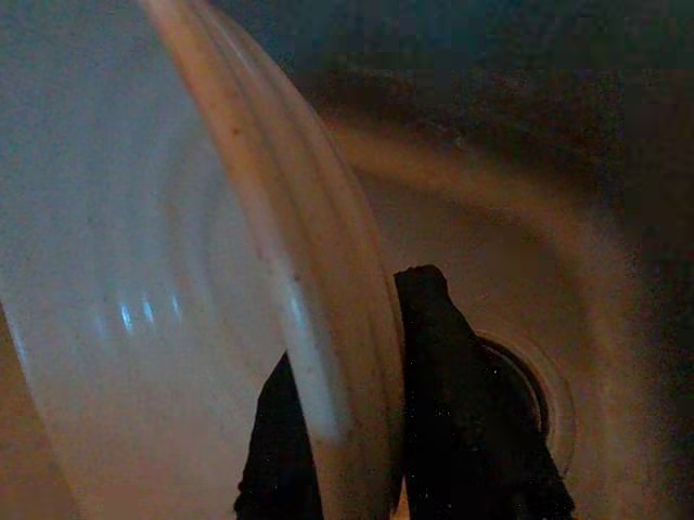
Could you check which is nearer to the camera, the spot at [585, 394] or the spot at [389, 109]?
The spot at [585, 394].

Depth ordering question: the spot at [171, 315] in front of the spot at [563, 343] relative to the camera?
Yes.

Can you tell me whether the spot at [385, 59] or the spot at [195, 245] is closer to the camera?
The spot at [195, 245].

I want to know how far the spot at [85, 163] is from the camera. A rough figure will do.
5 inches.

